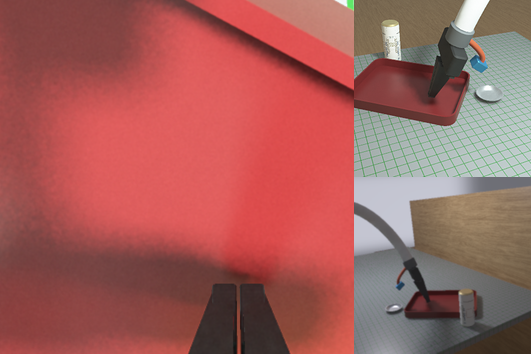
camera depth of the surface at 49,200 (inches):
5
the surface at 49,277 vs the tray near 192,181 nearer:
tray near 192,181
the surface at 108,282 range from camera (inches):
6
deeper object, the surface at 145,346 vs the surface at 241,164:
surface at 145,346
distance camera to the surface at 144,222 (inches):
5
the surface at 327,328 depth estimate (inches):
5
